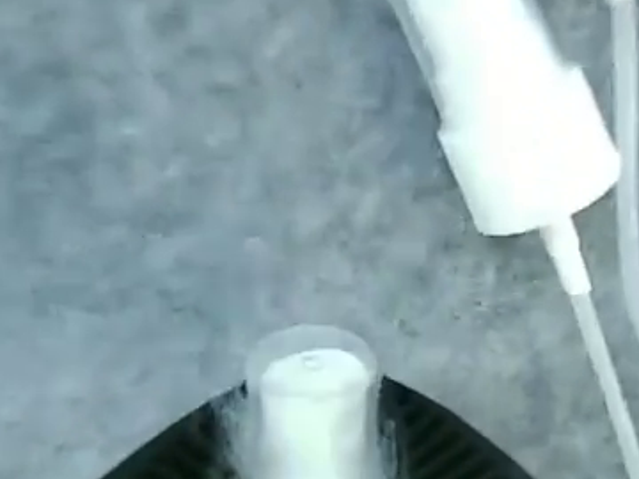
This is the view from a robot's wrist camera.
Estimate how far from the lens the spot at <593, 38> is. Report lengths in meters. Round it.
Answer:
About 0.12 m.
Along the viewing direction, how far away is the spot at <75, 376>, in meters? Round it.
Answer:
About 0.15 m.
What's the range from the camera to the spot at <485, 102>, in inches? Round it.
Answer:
About 4 in.
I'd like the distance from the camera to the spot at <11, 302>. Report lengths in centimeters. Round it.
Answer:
About 14 cm.
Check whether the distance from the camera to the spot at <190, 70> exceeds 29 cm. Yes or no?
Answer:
No.
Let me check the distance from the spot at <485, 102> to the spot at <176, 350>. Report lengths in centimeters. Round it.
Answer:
About 7 cm.
